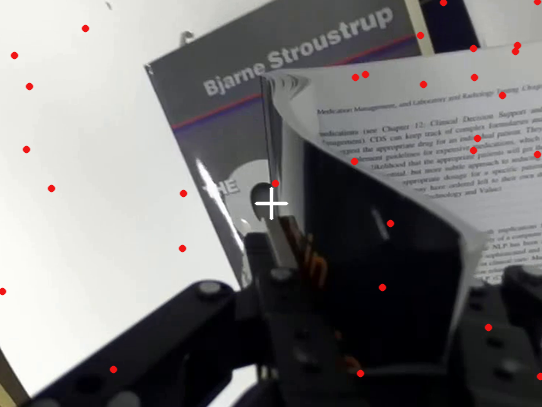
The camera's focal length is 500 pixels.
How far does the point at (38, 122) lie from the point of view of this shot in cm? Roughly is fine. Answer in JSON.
{"value_cm": 53}

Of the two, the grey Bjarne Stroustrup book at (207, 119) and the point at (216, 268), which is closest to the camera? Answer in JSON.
{"value": "grey Bjarne Stroustrup book at (207, 119)"}

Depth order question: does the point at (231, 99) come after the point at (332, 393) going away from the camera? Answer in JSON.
{"value": true}

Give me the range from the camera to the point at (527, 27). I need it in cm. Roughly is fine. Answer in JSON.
{"value_cm": 31}

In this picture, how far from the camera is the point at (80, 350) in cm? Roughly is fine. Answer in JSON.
{"value_cm": 69}

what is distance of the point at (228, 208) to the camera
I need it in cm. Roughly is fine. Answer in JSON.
{"value_cm": 33}

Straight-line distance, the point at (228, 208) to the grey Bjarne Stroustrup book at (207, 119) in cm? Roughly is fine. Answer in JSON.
{"value_cm": 6}

